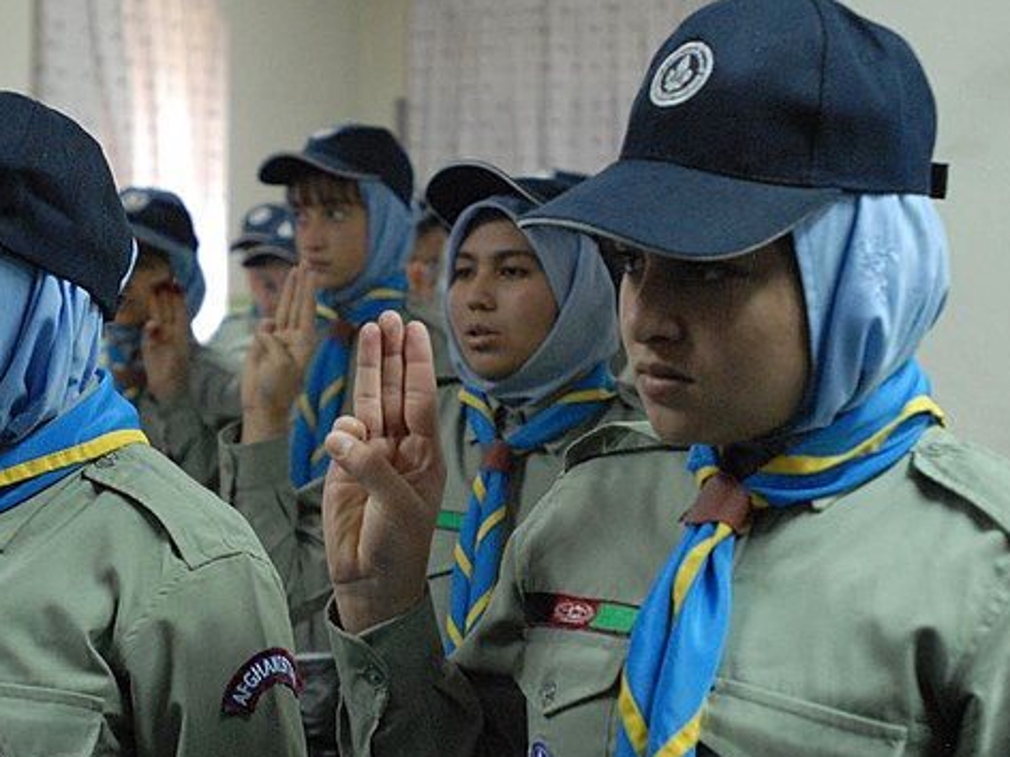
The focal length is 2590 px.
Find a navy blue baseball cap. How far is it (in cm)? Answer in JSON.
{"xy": [758, 129], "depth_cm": 172.6}
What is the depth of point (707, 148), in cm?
174.5
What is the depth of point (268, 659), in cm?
194.9
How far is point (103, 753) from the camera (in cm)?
191.7
